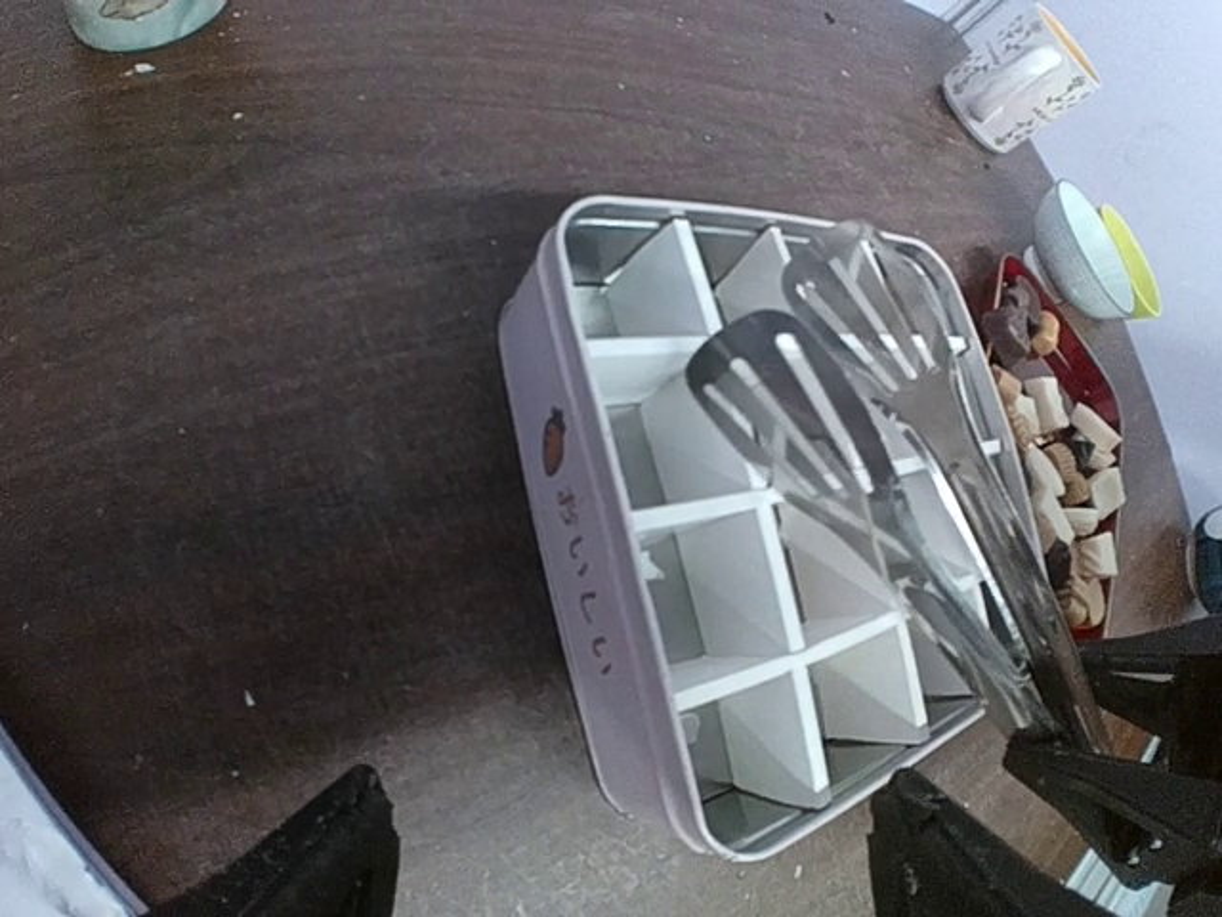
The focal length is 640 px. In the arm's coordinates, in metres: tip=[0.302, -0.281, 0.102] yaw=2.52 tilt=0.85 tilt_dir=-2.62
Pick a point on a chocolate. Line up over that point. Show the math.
Chocolate: at (1083, 451)
Spot straight below the gripper: (495, 753)
Gap right in the picture ≈ 0.332 m
Gap up in the picture ≈ 0.143 m
Picture right, in the arm's axes = (cos(yaw), sin(yaw)) = (cos(2.52), sin(2.52)) = (-0.813, 0.582)
Picture up, in the arm's axes = (-sin(yaw), cos(yaw)) = (-0.582, -0.813)
Move = gap right × picture right + gap up × picture up = 0.332 × (-0.813, 0.582) + 0.143 × (-0.582, -0.813) = (-0.353, 0.077) m
New position = tip + move = (0.302, -0.281) + (-0.353, 0.077) = (-0.051, -0.204) m
Length of the move = √((-0.353)² + 0.077²) = 0.361 m
Lined up before moving (within 0.02 m)? 0.361 ≥ 0.02, so no
